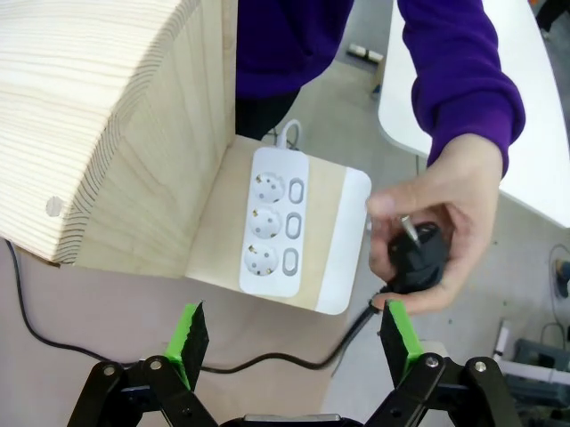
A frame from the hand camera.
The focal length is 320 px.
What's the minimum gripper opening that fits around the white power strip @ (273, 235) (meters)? Approx. 0.07 m.
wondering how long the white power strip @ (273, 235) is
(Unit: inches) Approx. 7 in.
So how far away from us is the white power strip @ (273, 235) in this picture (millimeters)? Approx. 366 mm.
